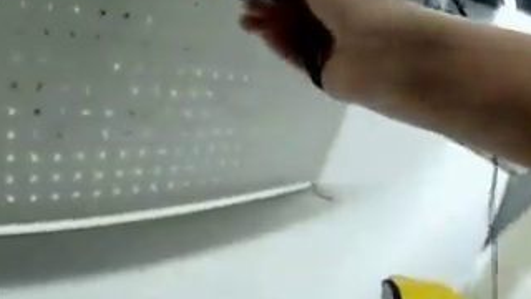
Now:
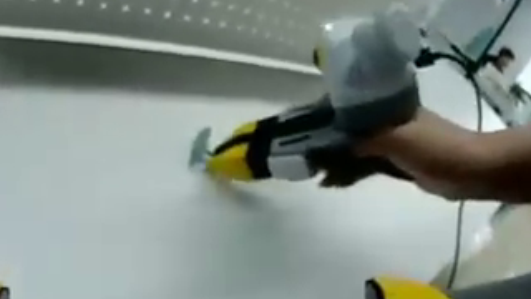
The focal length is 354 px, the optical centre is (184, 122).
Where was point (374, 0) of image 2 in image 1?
[300, 110]
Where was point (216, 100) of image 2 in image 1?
[161, 265]
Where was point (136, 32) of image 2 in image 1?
[71, 214]
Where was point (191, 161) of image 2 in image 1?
out of view
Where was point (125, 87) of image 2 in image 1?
[70, 274]
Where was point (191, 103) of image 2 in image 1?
[136, 276]
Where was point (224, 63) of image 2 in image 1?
[165, 220]
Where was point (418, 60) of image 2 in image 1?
moved
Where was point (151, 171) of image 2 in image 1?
out of view
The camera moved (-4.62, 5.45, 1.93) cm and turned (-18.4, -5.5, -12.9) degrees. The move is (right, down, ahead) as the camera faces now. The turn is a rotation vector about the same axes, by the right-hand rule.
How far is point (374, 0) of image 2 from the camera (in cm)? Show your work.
In image 1: (300, 110)
Lens distortion: too large to triangulate
Depth ≈ 48.1 cm
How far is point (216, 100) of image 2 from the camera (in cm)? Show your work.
In image 1: (161, 265)
Lens distortion: too large to triangulate
Depth ≈ 39.8 cm
